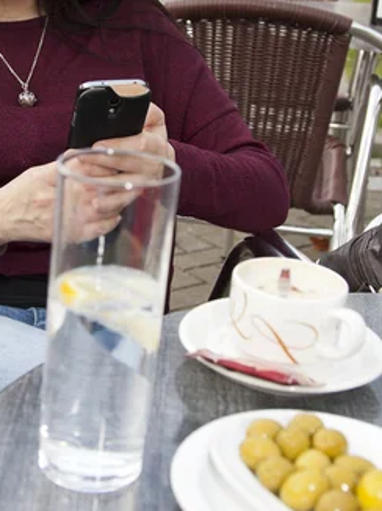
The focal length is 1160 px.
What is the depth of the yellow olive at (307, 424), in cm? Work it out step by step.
Edges: (286, 425), (323, 424)
Physical size ≈ 3.1 cm
Size in the image = sqrt((323 - 286)^2 + (425 - 424)^2) = 37 px
Depth = focal length * physical size / size in the image = 1160 * 3.1 / 37 = 97.2 cm
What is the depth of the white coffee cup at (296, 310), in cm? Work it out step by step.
Edges: (230, 317), (362, 318)
Physical size ≈ 13.0 cm
Size in the image = sqrt((362 - 230)^2 + (318 - 317)^2) = 132 px
Depth = focal length * physical size / size in the image = 1160 * 13.0 / 132 = 114.2 cm
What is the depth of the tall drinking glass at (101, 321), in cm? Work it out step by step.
Edges: (121, 150), (91, 493)
Physical size ≈ 27.8 cm
Size in the image = sqrt((121 - 91)^2 + (493 - 150)^2) = 344 px
Depth = focal length * physical size / size in the image = 1160 * 27.8 / 344 = 93.7 cm
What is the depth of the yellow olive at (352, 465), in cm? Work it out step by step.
Edges: (339, 456), (368, 470)
Physical size ≈ 2.6 cm
Size in the image = sqrt((368 - 339)^2 + (470 - 456)^2) = 32 px
Depth = focal length * physical size / size in the image = 1160 * 2.6 / 32 = 94.2 cm
